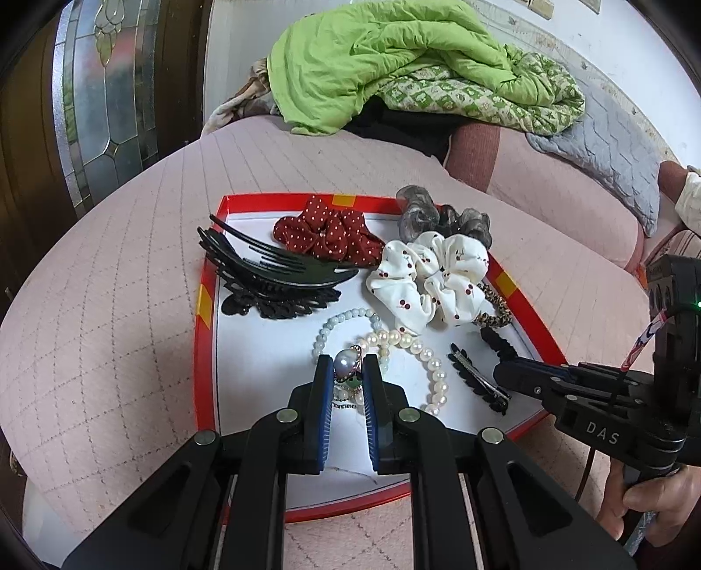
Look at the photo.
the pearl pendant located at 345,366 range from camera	126mm
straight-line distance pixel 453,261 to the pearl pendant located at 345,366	118mm
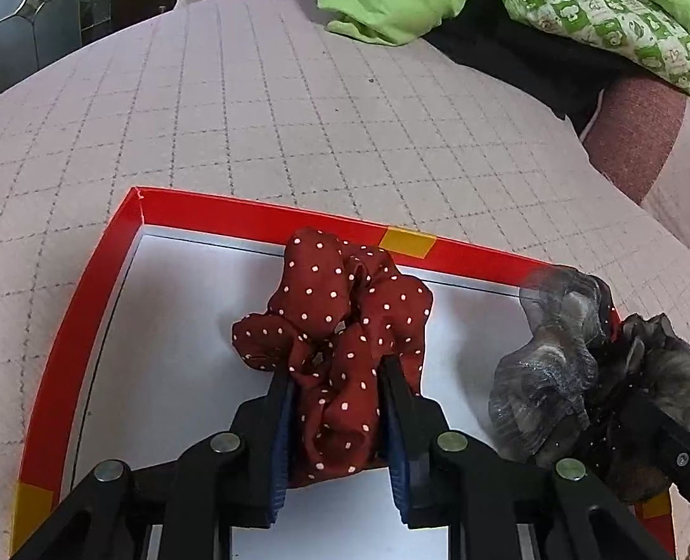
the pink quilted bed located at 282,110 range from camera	268mm
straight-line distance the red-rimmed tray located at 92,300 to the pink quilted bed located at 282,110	201mm
